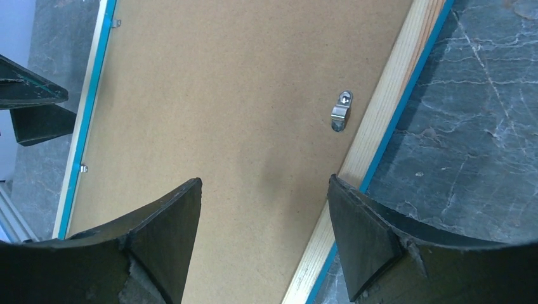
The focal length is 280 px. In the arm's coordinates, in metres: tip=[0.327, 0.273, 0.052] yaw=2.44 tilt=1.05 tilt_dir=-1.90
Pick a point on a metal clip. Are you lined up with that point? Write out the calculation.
Metal clip: pixel (341, 110)
Spot straight below the gripper: (290, 181)
Error right in the picture: about 0.035 m
Error up in the picture: about 0.041 m
Picture right, in the arm's axes = (cos(yaw), sin(yaw)) = (cos(2.44), sin(2.44)) = (-0.764, 0.645)
Picture up, in the arm's axes = (-sin(yaw), cos(yaw)) = (-0.645, -0.764)
Move = error right * picture right + error up * picture up = 0.035 * (-0.764, 0.645) + 0.041 * (-0.645, -0.764) = (-0.053, -0.009) m
Target = tip + move = (0.327, 0.273) + (-0.053, -0.009) = (0.274, 0.264) m
Length of the move = sqrt((-0.053)^2 + (-0.009)^2) = 0.054 m
Lined up (within 0.02 m)? 0.054 >= 0.02, so no
